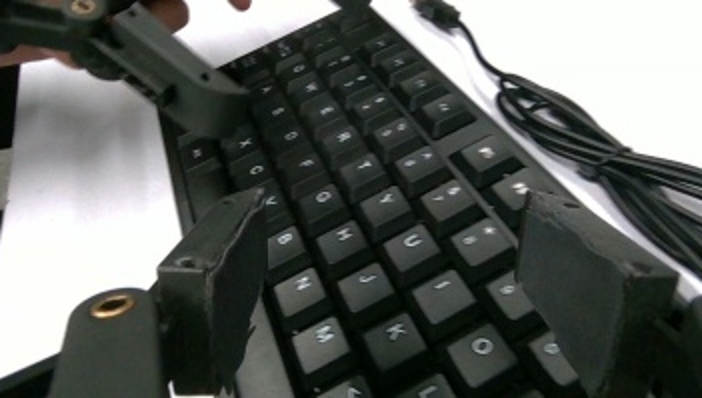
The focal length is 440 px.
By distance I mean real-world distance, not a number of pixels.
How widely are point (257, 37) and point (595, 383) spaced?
0.851 ft

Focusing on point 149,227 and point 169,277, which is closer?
point 169,277

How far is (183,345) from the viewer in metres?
0.062

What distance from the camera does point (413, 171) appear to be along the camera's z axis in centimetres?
15.7

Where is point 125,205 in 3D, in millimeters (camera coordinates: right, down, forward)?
(-108, 3, 206)

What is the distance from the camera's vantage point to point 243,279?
74 mm

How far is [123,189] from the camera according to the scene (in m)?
0.213

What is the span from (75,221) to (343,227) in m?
0.140

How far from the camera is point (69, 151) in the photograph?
24.1 cm

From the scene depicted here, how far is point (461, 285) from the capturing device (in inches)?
5.07

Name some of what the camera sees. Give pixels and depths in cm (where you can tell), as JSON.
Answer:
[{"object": "cable", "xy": [615, 169]}, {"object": "keys", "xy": [377, 217], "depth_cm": 15.0}, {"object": "loose USB plug", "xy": [437, 7], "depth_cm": 23.6}]

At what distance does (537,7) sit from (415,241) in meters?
0.173

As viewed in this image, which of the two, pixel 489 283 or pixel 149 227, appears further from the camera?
pixel 149 227

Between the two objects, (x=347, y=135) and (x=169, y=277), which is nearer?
(x=169, y=277)

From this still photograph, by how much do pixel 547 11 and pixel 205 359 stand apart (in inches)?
9.65

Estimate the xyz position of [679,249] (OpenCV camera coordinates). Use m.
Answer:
(0.103, 0.016, 0.137)

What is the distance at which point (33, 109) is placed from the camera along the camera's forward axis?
0.905 feet

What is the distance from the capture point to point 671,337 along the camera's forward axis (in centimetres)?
6.1
